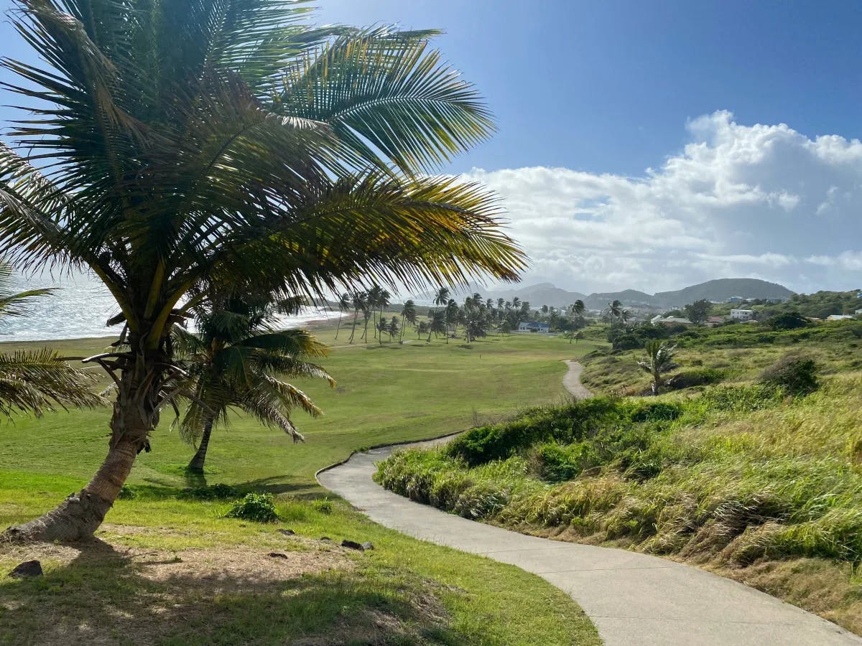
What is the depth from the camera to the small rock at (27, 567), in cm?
475.4
